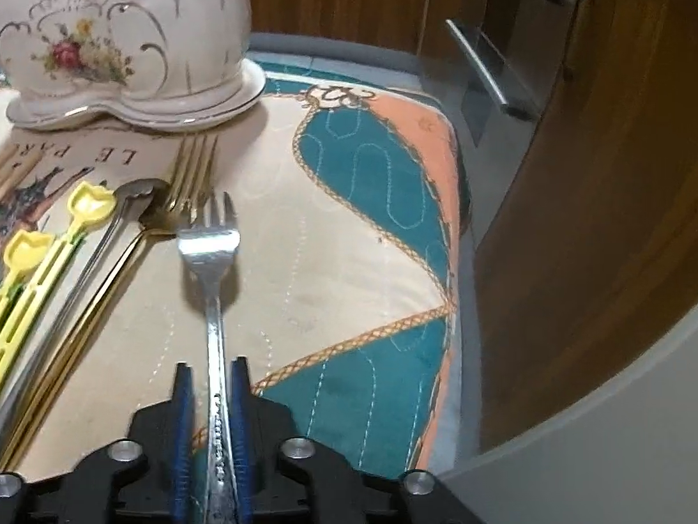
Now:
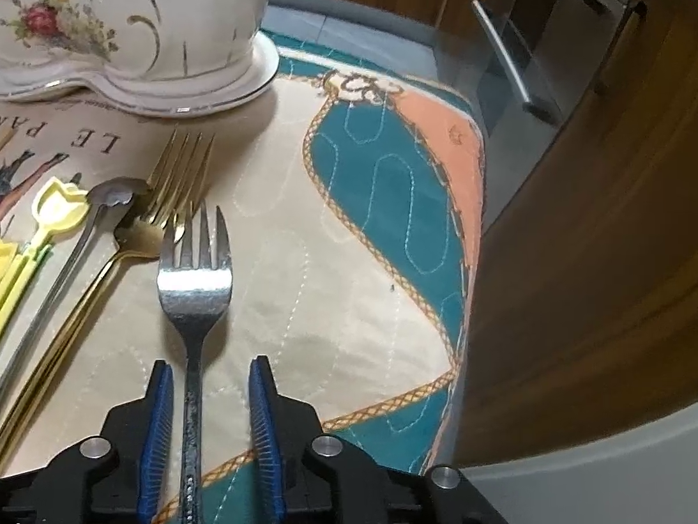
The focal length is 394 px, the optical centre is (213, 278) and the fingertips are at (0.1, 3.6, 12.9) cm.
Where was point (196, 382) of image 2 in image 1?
[217, 318]
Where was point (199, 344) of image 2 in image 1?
[216, 283]
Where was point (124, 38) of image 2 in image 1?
[138, 63]
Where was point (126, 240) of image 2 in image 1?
[150, 223]
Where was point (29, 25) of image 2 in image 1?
[56, 59]
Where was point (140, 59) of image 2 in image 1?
[152, 80]
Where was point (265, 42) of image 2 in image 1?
[252, 66]
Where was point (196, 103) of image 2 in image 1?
[199, 115]
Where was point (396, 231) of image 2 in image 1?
[378, 199]
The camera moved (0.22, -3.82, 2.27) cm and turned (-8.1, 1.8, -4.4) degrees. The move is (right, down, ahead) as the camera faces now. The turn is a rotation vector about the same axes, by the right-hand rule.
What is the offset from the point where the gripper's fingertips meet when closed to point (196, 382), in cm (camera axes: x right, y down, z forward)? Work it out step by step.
Match in image 1: (217, 318)
Lens distortion: small
Without the rotation = (217, 318) rotated by (8.1, -1.8, 4.4) degrees = (204, 262)
Shift in y = 262 − 382 = -120 px
Pixels from centre = 262 − 278 = -16 px
Depth = (focal length × move down − pixels from centre × move ahead) ÷ shift = (394 × (-3.82) − (-16) × 2.27) ÷ (-120) = (-1505.08 − (-36.32)) ÷ (-120) = -1468.76 ÷ (-120) = 12.2 cm
Right of the camera = (x − centre x) × depth ÷ focal length = (196 − 213) × 12.2 ÷ 394 = -0.5 cm
Down from the camera = (y − centre y) × depth ÷ focal length = (382 − 278) × 12.2 ÷ 394 = 3.2 cm
From the fingertips = (right, down, depth) − fingertips = (-0.5, 3.2, 12.2) − (0.1, 3.6, 12.9) = (-0.6, -0.4, -0.7) cm
If I closed now, would that point be between the fingertips? yes
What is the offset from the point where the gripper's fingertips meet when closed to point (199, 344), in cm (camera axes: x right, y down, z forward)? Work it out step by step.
Match in image 1: (216, 283)
Lens distortion: small
Without the rotation = (216, 283) rotated by (8.1, -1.8, 4.4) degrees = (205, 227)
Shift in y = 227 − 344 = -117 px
Pixels from centre = 227 − 278 = -51 px
Depth = (focal length × move down − pixels from centre × move ahead) ÷ shift = (394 × (-3.82) − (-51) × 2.27) ÷ (-117) = (-1505.08 − (-115.77)) ÷ (-117) = -1389.31 ÷ (-117) = 11.9 cm
Right of the camera = (x − centre x) × depth ÷ focal length = (199 − 213) × 11.9 ÷ 394 = -0.4 cm
Down from the camera = (y − centre y) × depth ÷ focal length = (344 − 278) × 11.9 ÷ 394 = 2.0 cm
From the fingertips = (right, down, depth) − fingertips = (-0.4, 2.0, 11.9) − (0.1, 3.6, 12.9) = (-0.5, -1.6, -1.0) cm
If I closed now, would that point be between the fingertips? no
